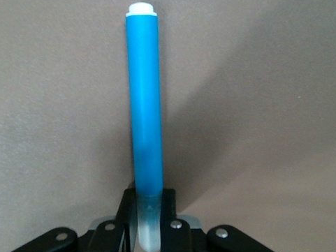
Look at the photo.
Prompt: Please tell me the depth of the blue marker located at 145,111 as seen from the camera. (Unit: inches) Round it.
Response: 5 in

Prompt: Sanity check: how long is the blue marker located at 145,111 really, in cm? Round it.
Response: 13 cm

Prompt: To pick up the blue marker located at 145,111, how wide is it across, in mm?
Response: 15 mm

